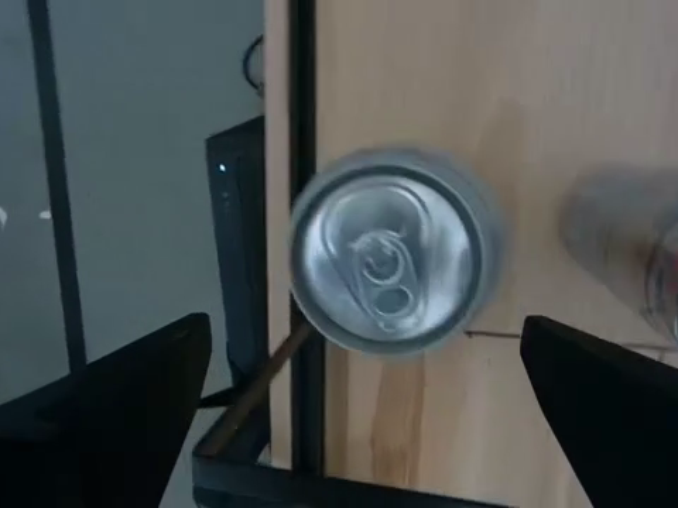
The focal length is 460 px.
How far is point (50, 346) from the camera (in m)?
1.42
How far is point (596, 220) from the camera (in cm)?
18.4
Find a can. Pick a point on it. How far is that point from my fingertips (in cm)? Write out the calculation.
Where the fingertips would meet: pixel (373, 338), depth ≈ 11.0 cm
Can: pixel (387, 250), depth ≈ 12.4 cm
Forward = object depth - fingertip depth = 12.4 - 11.0 = 1.4 cm
Right of the fingertips ≈ 0.5 cm
Down from the fingertips ≈ -2.1 cm
Total distance = √(forward² + right² + down²) = √(1.4² + 0.5² + (-2.1)²) = 2.6 cm
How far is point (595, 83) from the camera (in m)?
0.20
